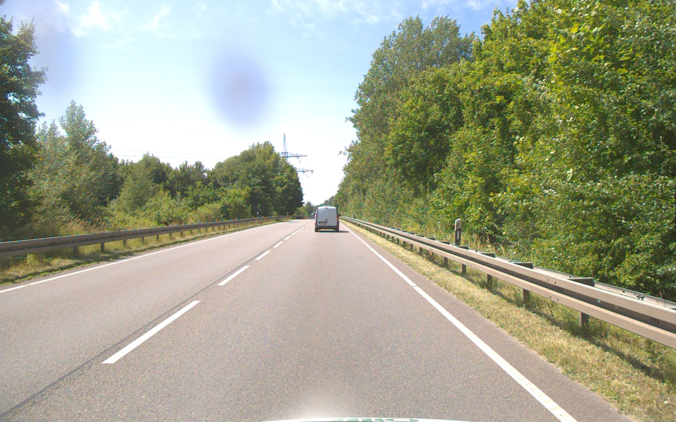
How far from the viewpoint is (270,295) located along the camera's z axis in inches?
408

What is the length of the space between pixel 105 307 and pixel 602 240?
829 centimetres

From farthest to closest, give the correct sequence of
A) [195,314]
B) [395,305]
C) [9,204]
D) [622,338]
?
1. [9,204]
2. [395,305]
3. [195,314]
4. [622,338]

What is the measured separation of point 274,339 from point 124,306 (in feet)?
11.1

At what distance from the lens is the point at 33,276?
12676 mm

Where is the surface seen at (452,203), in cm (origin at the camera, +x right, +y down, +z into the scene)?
(486, -18, 2532)

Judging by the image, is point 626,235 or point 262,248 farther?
point 262,248

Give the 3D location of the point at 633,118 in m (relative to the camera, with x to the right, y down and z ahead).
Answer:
(4.78, -1.40, 9.35)

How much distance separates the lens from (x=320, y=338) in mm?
6850

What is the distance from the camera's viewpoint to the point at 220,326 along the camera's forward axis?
7459mm

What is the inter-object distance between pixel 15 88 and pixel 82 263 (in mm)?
6439

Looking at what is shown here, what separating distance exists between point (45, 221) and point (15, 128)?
4.29 metres

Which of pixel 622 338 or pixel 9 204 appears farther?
pixel 9 204

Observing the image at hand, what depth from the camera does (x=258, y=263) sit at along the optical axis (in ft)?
53.5

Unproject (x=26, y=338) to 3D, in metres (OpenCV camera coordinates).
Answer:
(-3.74, 1.47, 6.70)

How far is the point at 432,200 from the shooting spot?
101ft

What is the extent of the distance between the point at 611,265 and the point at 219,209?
45.6 m

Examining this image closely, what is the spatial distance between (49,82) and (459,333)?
19041 mm

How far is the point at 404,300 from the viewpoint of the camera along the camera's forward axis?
961 cm

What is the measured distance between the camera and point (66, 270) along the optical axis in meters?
14.1

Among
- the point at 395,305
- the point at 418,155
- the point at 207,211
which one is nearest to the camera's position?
the point at 395,305

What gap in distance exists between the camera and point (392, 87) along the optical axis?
56.1 meters
